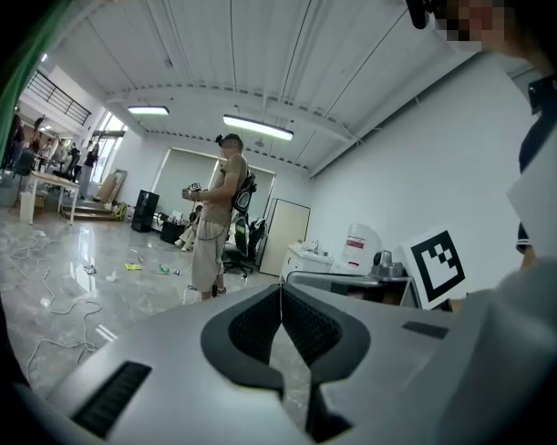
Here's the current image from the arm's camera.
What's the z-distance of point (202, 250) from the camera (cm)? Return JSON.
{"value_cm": 111.3}
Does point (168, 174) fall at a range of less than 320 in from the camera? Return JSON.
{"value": true}
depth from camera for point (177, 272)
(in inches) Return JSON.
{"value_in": 70.1}
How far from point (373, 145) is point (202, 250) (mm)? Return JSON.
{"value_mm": 2601}
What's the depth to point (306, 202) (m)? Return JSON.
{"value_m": 3.925}
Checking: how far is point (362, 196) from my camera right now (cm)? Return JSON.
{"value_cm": 178.8}
